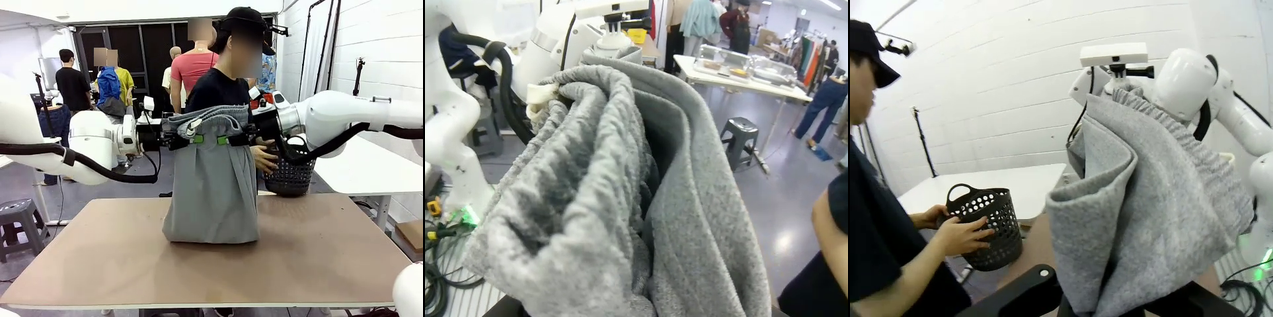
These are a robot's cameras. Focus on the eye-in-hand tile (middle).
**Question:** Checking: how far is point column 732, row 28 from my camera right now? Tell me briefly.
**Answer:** Approximately 313 cm.

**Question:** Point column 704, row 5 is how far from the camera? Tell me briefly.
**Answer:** Approximately 299 cm.

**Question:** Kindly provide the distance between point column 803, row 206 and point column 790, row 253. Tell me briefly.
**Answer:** Around 61 cm, point to point.

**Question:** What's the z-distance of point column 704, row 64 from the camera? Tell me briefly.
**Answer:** I'd say 183 cm.

